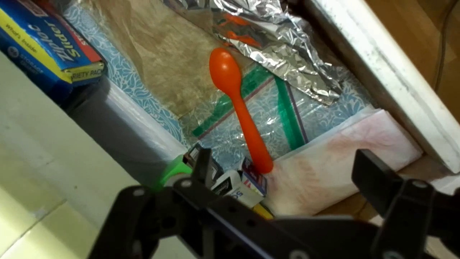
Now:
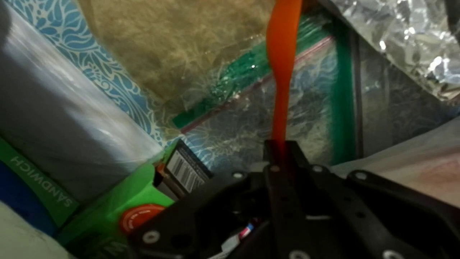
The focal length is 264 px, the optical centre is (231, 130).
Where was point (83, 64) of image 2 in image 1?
[144, 105]
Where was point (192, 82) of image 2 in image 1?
[201, 109]
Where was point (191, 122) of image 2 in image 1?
[203, 132]
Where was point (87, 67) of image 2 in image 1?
[146, 106]
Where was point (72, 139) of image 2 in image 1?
[138, 148]
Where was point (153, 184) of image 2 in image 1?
[183, 162]
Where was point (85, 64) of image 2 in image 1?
[145, 105]
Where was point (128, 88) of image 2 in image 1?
[168, 116]
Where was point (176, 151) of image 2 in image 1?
[195, 148]
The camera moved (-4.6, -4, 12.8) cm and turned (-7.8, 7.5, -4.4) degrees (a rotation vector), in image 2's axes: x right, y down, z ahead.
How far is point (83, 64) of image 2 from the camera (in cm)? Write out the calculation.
Same point in image 1: (144, 105)
Lens distortion: small
With the camera's turn undone = (144, 105) rotated by (7.8, -7.5, 4.4) degrees = (105, 57)
Shift in x = 105 − 83 = 22 px
Pixels from centre = 105 − 231 = -126 px
Depth = (focal length × move right − pixels from centre × move ahead) ÷ shift = (264 × (-4.6) − (-126) × 12.8) ÷ 22 = (-1214.4 − (-1612.8)) ÷ 22 = 398.4 ÷ 22 = 18.1 cm
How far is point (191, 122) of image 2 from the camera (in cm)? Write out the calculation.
Same point in image 1: (203, 132)
Lens distortion: small
With the camera's turn undone = (203, 132) rotated by (7.8, -7.5, 4.4) degrees = (168, 92)
Shift in y = 92 − 122 = -30 px
Pixels from centre = 92 − 130 = -38 px
Depth = (focal length × move down − pixels from centre × move ahead) ÷ shift = (264 × (-4) − (-38) × 12.8) ÷ (-30) = (-1056 − (-486.4)) ÷ (-30) = -569.6 ÷ (-30) = 19.0 cm
